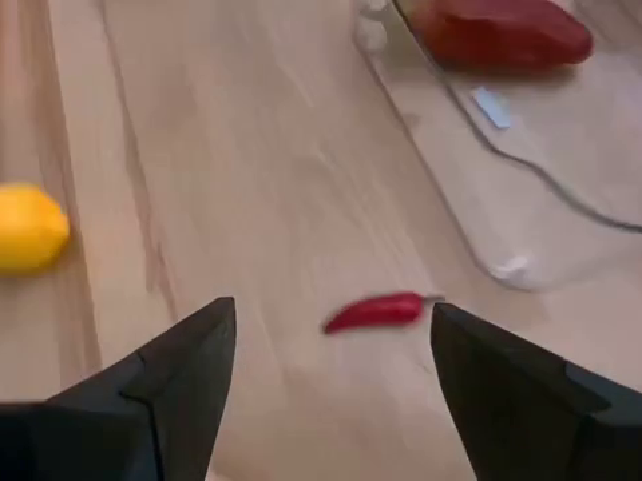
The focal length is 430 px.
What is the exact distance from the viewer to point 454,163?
0.267 metres

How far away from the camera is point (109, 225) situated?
26.6cm

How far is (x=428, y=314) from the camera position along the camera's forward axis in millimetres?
234

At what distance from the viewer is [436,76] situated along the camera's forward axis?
29.2cm

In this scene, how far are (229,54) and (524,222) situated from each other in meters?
0.230

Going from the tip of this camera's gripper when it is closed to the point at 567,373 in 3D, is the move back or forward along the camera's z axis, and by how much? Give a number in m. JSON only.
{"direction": "back", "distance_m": 0.037}

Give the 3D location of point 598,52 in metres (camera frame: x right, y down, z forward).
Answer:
(0.180, -0.122, 0.291)

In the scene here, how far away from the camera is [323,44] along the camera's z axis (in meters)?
0.310

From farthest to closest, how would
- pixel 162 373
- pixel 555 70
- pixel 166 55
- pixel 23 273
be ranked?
pixel 166 55 > pixel 555 70 > pixel 23 273 > pixel 162 373

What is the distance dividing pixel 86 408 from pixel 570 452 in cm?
6.7

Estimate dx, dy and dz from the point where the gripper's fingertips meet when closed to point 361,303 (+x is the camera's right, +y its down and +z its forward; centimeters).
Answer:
(1.7, 1.5, 12.6)

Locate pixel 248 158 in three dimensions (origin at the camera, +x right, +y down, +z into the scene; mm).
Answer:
(-47, -53, 278)

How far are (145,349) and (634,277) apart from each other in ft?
0.831

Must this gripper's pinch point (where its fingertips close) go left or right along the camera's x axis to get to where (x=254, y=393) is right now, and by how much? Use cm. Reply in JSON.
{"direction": "left", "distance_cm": 4.0}

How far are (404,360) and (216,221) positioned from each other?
0.135m

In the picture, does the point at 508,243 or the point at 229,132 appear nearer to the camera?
the point at 508,243

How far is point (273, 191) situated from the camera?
0.879 ft

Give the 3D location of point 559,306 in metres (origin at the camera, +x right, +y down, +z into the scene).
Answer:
(0.124, 0.035, 0.232)

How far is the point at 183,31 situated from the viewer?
325mm

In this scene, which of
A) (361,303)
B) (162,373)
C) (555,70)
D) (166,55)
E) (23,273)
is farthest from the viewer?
(166,55)

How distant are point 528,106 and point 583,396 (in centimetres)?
25.6

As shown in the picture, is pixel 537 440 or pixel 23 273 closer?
pixel 537 440

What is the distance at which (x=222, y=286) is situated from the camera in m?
0.247

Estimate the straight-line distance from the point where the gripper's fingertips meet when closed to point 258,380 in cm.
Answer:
13.5

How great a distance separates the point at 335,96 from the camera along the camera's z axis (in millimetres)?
292

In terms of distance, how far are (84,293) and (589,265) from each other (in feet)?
0.937

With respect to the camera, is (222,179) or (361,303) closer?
(361,303)
